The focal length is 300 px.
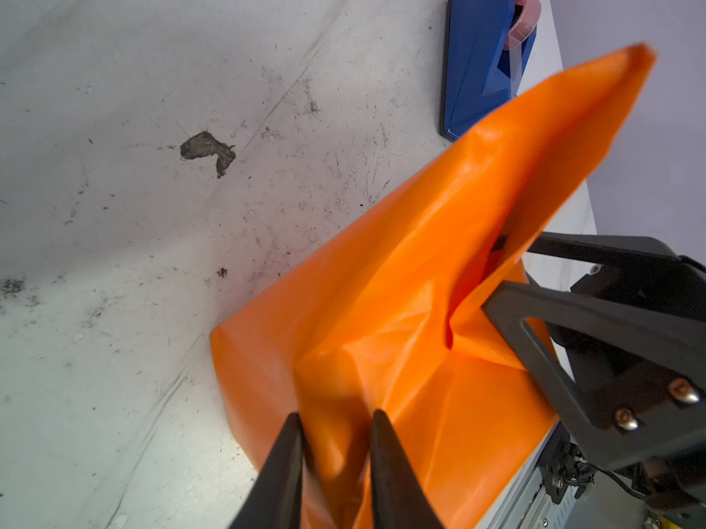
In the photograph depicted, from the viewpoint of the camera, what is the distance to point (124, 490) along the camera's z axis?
158 mm

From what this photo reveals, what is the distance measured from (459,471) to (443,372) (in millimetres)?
33

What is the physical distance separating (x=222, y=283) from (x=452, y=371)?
0.143m

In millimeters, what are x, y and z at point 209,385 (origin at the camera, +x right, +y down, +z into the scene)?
(-91, 71, 184)

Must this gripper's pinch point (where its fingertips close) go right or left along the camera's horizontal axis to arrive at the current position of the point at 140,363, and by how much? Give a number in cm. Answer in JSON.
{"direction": "left", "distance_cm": 11.4}

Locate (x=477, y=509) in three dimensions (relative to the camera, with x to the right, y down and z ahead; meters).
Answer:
(0.048, 0.088, 0.118)

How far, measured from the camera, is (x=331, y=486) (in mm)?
81

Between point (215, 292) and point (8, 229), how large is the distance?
99 millimetres

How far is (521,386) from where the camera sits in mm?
136

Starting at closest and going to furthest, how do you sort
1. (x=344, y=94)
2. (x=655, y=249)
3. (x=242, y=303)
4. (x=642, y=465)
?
(x=642, y=465) → (x=655, y=249) → (x=242, y=303) → (x=344, y=94)

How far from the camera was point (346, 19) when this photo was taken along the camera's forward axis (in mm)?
249

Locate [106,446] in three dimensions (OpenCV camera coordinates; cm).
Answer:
(-13.2, 9.1, 15.3)

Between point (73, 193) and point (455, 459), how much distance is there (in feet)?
0.699

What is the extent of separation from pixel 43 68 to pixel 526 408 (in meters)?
0.276

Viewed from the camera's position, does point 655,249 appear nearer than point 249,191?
Yes

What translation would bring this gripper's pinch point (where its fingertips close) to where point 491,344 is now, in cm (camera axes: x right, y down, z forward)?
(6.5, -1.8, 3.7)

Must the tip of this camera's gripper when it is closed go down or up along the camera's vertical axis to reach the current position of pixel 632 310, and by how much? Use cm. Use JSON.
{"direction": "up", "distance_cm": 3.4}

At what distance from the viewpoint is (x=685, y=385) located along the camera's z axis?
0.109 meters

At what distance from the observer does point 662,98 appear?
0.474m

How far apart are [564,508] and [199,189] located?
23.73 inches

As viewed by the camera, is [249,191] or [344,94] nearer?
[249,191]

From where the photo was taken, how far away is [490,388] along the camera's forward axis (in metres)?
0.131

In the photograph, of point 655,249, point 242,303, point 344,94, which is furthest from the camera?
point 344,94

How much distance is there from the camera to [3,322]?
13.2 centimetres

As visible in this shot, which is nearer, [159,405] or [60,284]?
[60,284]

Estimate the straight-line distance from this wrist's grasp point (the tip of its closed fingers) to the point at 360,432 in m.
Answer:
0.014

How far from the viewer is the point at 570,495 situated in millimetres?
457
